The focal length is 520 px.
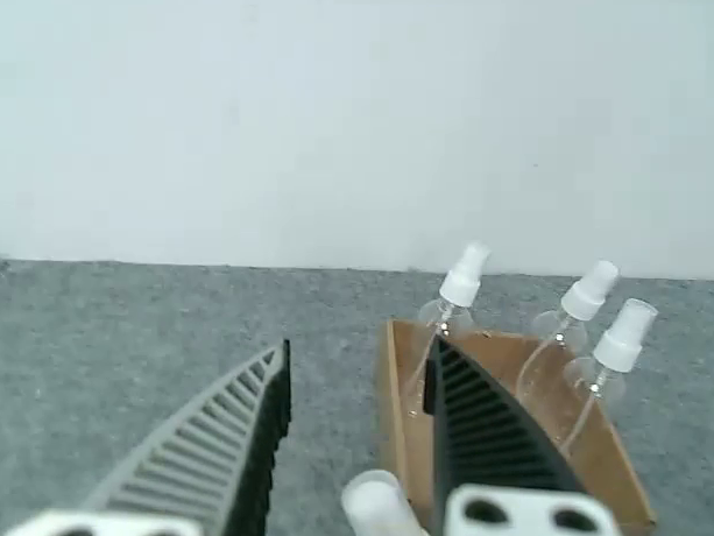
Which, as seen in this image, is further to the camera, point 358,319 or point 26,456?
point 358,319

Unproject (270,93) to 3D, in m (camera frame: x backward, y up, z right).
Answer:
(-0.417, 0.138, -0.068)

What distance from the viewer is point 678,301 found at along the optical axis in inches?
20.65

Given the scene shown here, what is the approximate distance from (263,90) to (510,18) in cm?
19.5

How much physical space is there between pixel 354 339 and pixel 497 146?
0.706ft

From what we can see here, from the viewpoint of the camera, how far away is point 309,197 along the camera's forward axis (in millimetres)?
485

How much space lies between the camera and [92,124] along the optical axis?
417 millimetres

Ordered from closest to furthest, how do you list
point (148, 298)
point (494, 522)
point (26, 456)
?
point (494, 522), point (26, 456), point (148, 298)

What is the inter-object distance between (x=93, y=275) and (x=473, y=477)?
0.425 metres

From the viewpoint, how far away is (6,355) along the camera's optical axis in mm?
357

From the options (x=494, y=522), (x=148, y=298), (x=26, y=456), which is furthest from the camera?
(x=148, y=298)

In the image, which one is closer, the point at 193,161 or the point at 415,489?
the point at 415,489

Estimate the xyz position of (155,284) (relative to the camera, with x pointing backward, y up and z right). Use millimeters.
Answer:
(-435, -14, -167)

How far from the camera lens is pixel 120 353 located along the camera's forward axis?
0.375 m

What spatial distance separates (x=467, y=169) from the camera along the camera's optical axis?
482 millimetres

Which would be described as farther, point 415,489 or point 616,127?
point 616,127

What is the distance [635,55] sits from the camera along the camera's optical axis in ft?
1.405

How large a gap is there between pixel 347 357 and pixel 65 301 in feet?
0.733

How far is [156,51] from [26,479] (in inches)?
11.65

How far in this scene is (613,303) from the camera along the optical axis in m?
0.505

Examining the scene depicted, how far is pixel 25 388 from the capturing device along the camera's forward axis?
0.339 meters

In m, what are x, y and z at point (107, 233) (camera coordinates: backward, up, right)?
(-0.476, 0.031, -0.226)

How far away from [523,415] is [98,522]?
70mm
